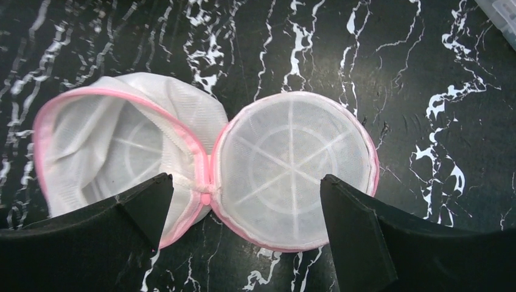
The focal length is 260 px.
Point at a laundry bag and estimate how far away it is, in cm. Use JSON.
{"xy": [135, 127], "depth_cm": 29.3}
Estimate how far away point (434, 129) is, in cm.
26.3
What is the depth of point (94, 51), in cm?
33.6
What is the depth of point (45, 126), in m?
0.247
